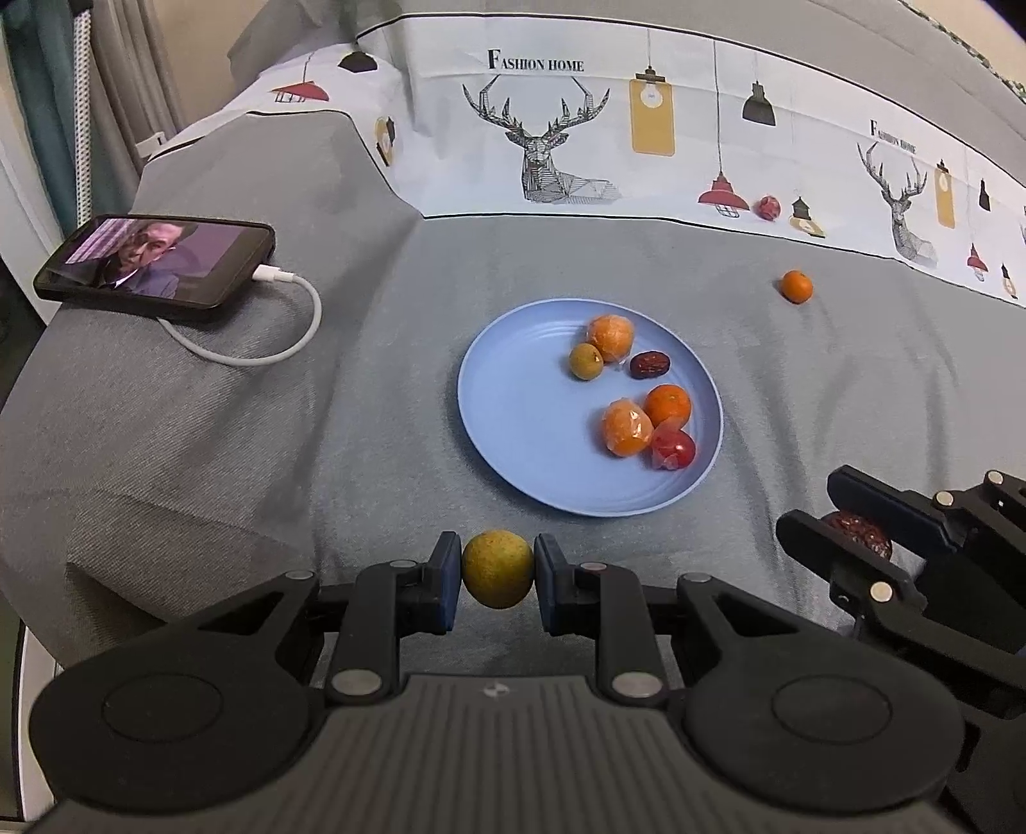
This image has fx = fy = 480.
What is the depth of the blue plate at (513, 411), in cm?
35.2
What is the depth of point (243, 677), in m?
0.055
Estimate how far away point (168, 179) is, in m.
0.281
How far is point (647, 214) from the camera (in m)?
0.527
